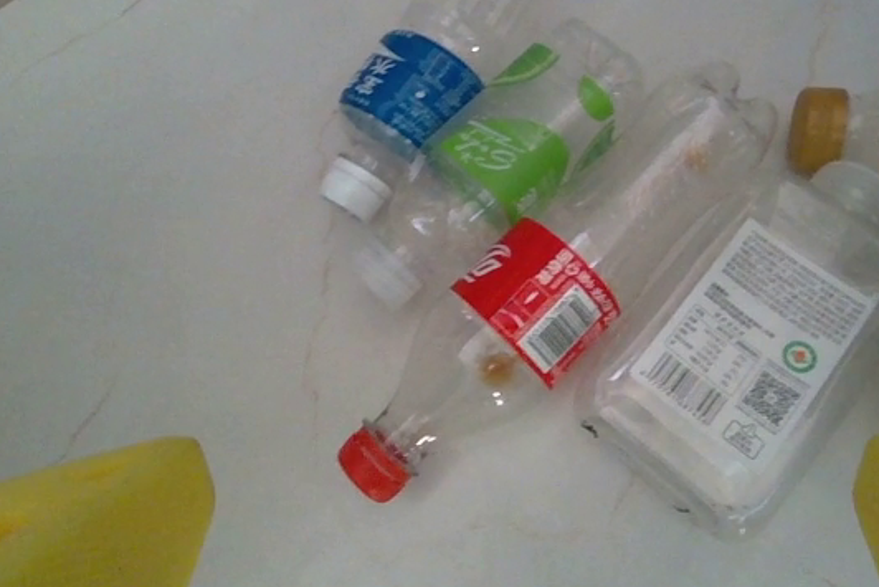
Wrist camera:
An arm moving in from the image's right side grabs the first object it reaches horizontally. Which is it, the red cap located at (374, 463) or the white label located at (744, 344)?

the white label

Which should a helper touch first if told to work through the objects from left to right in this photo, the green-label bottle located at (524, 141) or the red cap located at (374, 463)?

the red cap

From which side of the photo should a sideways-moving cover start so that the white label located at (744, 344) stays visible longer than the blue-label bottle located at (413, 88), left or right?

left

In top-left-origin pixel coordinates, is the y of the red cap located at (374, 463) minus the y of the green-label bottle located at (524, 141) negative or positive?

positive

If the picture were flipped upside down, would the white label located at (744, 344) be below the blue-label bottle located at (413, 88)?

no

